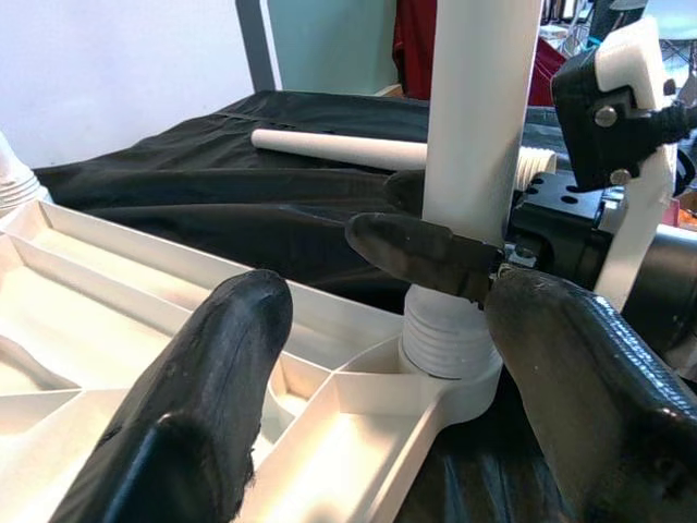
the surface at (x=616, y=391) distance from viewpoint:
6.0cm
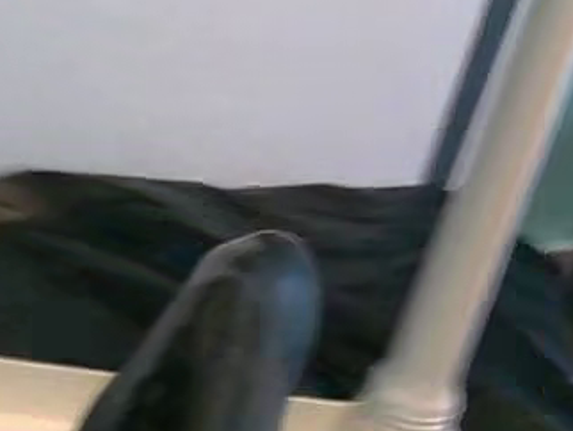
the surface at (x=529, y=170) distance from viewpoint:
39.0cm
